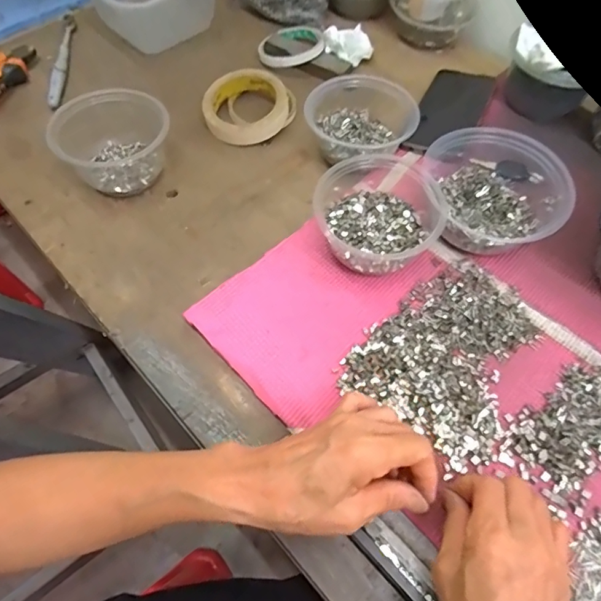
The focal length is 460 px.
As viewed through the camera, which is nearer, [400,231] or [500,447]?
[500,447]

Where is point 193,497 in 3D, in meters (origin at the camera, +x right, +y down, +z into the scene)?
(-0.064, 0.118, 0.275)

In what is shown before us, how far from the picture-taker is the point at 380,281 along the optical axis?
437 mm

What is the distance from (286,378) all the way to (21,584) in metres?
0.72

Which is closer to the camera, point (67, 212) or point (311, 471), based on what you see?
point (311, 471)

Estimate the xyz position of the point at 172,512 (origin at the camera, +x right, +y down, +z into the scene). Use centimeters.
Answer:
(-7.9, 13.0, 28.1)

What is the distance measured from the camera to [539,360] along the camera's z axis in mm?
396

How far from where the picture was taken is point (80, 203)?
1.624ft

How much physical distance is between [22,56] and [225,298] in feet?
1.45

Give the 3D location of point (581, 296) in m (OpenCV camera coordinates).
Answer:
(0.266, -0.004, 0.434)

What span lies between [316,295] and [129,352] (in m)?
0.17

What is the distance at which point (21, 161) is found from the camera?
0.52 meters

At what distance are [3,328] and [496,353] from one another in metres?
0.77

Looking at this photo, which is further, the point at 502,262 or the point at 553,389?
the point at 502,262

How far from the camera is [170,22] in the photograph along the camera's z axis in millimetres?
586

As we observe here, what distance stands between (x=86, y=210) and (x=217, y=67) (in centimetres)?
27.7

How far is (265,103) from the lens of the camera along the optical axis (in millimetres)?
571

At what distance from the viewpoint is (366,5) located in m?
0.65

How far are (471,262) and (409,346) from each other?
4.69 inches

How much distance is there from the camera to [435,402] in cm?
37.1

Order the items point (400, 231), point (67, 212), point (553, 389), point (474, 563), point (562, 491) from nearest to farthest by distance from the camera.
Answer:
point (474, 563) → point (562, 491) → point (553, 389) → point (400, 231) → point (67, 212)

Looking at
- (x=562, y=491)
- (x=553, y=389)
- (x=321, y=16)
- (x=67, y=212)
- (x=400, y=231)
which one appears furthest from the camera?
(x=321, y=16)

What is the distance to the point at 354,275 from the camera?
0.44 meters
